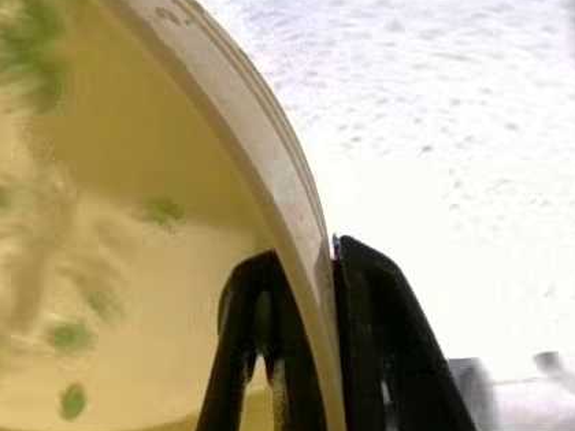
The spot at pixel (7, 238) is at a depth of 18 cm.
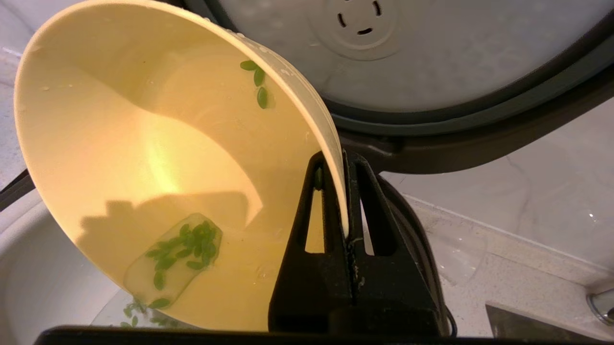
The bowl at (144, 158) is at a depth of 19 cm.
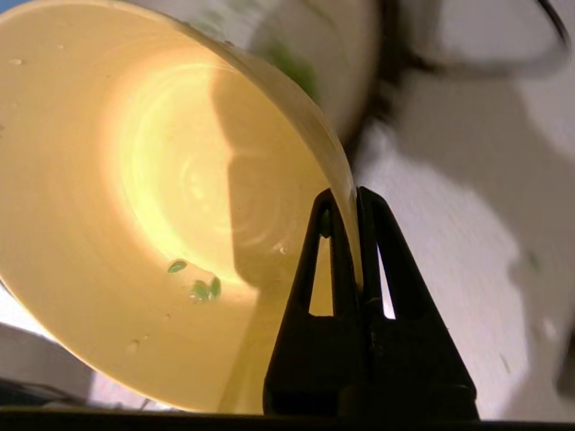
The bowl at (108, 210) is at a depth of 20 cm.
